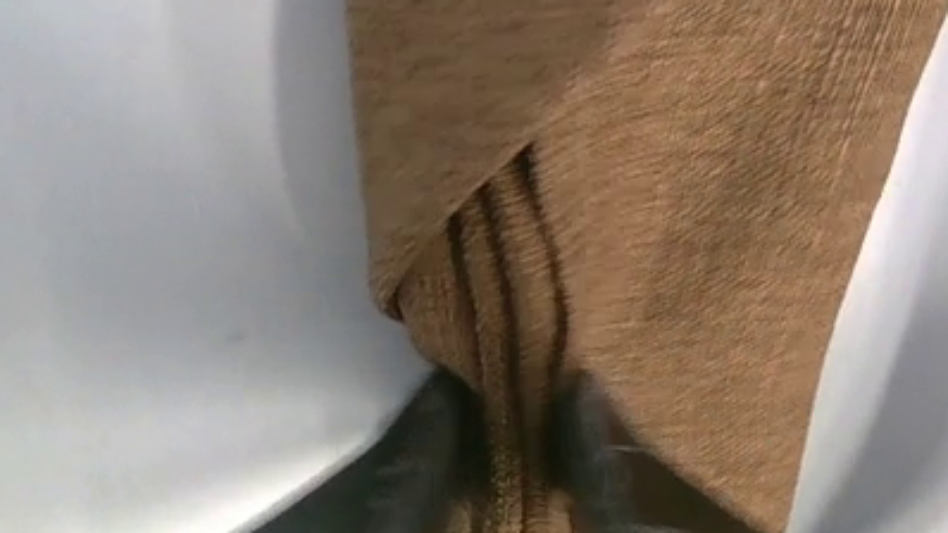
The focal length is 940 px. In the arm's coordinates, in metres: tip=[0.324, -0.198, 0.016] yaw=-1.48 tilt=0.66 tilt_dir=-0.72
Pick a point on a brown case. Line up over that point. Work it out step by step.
Brown case: at (630, 36)
Going straight down, the gripper lands at: (500, 383)
Offset right in the image ~ 0.010 m
Offset up in the image ~ 0.056 m
Image right, in the arm's axes = (cos(yaw), sin(yaw)) = (cos(-1.48), sin(-1.48)) = (0.091, -0.996)
Image up, in the arm's axes = (-sin(yaw), cos(yaw)) = (0.996, 0.091)
Move = offset right * image right + offset up * image up = 0.010 * (0.091, -0.996) + 0.056 * (0.996, 0.091) = (0.057, -0.005) m
New position = tip + move = (0.324, -0.198) + (0.057, -0.005) = (0.381, -0.203) m
Length of the move = sqrt(0.057**2 + (-0.005)**2) = 0.057 m
Lined up already (within 0.02 m)? 0.057 >= 0.02, so no
